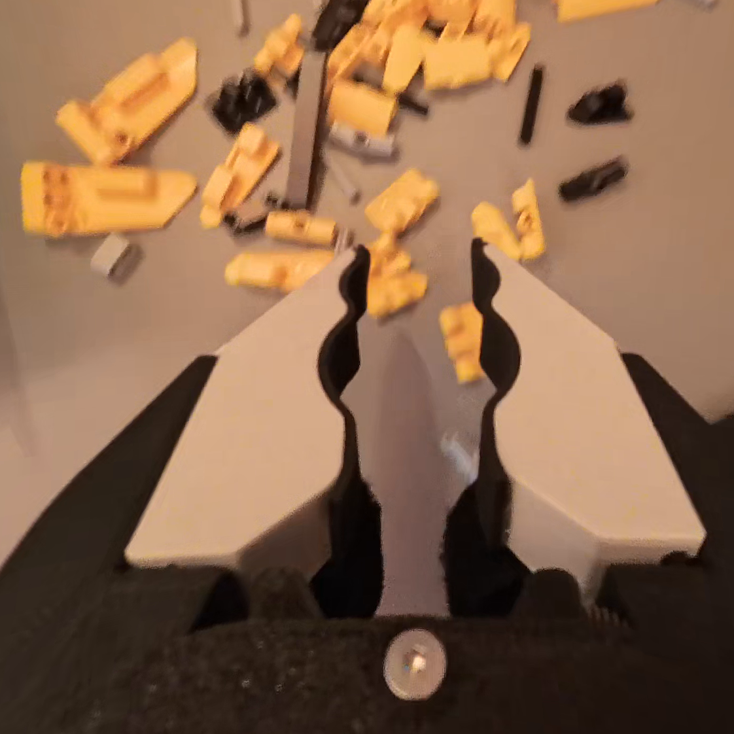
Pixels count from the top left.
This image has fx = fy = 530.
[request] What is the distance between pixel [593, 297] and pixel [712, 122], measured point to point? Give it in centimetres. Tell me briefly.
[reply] roughly 8.3 centimeters
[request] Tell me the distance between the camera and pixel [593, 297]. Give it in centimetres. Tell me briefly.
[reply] 17.7 centimeters or so.
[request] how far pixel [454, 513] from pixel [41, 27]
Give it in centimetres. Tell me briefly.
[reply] 24.5 centimeters
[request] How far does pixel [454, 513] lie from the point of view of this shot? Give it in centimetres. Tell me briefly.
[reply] Roughly 17.9 centimeters from the viewpoint.
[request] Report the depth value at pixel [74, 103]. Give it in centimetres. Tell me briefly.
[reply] About 19.0 centimeters.
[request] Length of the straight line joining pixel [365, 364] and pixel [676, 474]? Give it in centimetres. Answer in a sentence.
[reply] That's roughly 12.5 centimeters.
